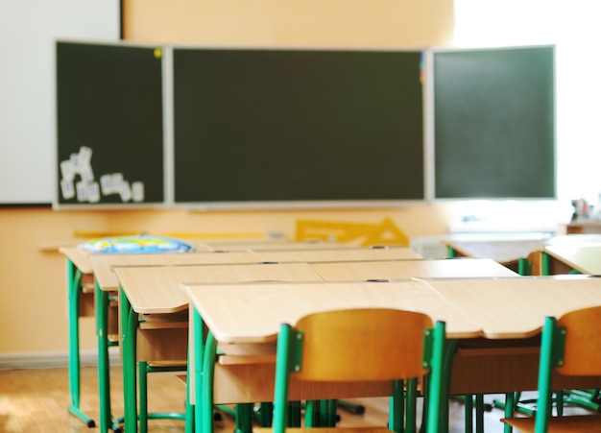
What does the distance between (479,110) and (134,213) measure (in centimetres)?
229

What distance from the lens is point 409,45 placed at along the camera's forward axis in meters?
6.09

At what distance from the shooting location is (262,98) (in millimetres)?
5664

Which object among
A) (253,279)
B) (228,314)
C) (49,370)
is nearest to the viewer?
(228,314)

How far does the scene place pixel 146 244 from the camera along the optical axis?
14.4 ft

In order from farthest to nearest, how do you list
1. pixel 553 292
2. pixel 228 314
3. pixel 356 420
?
pixel 356 420 > pixel 553 292 > pixel 228 314

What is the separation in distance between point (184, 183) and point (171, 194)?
0.34 ft

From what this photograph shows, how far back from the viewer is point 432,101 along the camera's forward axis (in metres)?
5.83

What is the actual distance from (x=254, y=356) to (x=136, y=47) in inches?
139

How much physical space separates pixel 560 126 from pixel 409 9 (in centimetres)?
133

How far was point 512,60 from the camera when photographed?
5.83 meters

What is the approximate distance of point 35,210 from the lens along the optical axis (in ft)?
18.3

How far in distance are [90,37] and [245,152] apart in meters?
1.17

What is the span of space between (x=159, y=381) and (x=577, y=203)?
2.76 metres

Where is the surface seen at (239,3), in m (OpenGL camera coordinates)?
(-0.39, 1.37, -5.88)

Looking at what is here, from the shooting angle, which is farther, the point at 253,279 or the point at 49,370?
the point at 49,370

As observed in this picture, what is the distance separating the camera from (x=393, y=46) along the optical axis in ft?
19.4

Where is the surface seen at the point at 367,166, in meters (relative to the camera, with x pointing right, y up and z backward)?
(0.42, 0.32, -5.83)

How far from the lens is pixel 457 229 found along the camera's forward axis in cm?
618

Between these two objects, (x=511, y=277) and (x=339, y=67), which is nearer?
(x=511, y=277)

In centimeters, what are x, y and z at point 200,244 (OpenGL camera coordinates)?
(-53, -15, -485)

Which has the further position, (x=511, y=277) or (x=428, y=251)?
(x=428, y=251)

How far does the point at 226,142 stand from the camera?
5625 millimetres
